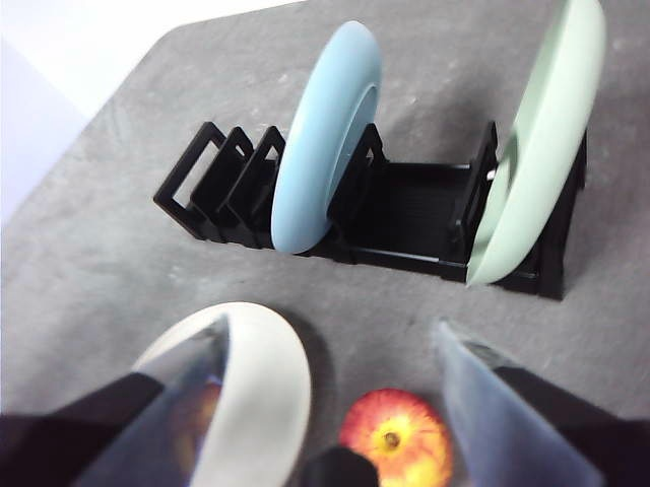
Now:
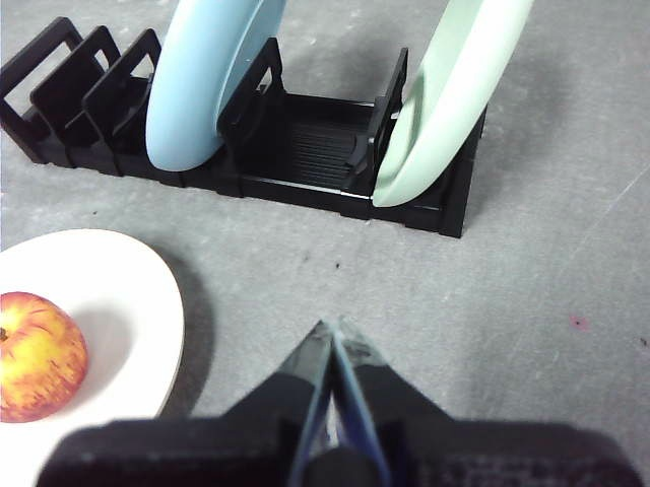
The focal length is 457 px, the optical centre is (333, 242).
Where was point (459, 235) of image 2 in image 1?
[560, 298]
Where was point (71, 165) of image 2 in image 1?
[223, 241]
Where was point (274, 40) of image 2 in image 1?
[372, 125]
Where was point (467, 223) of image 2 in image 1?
[568, 285]
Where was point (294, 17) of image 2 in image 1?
[394, 78]
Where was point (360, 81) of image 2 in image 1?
[458, 137]
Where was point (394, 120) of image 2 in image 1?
[490, 180]
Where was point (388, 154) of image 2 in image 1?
[485, 217]
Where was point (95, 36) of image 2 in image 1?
[234, 135]
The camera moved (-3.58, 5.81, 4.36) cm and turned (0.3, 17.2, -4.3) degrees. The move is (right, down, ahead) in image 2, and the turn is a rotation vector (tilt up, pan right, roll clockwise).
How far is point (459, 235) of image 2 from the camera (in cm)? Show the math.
Match in image 1: (560, 298)
Lens distortion: small
With the camera's turn undone = (560, 298) rotated by (-0.3, -17.2, 4.3) degrees = (403, 306)
Disparity in y = 306 - 235 = 71 px
Pixels from centre = 306 - 242 = 64 px
Depth = (focal length * move down - pixels from centre * move ahead) / disparity = (457 * 5.81 - 64 * 4.36) / 71 = (2655.17 - 279.04) / 71 = 2376.13 / 71 = 33.5 cm
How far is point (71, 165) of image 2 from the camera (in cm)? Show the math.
Match in image 1: (223, 241)
Lens distortion: small
With the camera's turn undone = (223, 241) rotated by (-0.3, -17.2, 4.3) degrees = (62, 228)
Disparity in y = 228 - 165 = 63 px
Pixels from centre = 228 - 242 = -14 px
Depth = (focal length * move down - pixels from centre * move ahead) / disparity = (457 * 5.81 - (-14) * 4.36) / 63 = (2655.17 - (-61.04)) / 63 = 2716.21 / 63 = 43.1 cm
